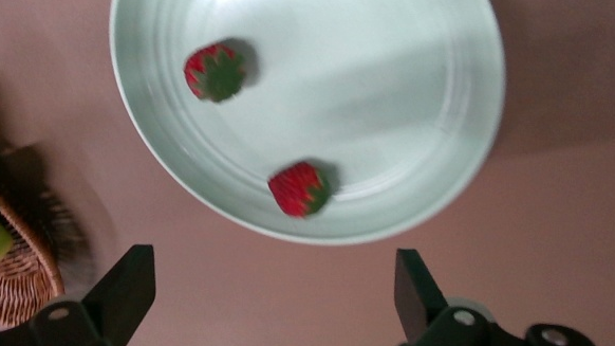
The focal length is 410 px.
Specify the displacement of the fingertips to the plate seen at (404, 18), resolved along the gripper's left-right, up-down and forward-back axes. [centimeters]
right 5.8, up 10.5 and forward 3.7
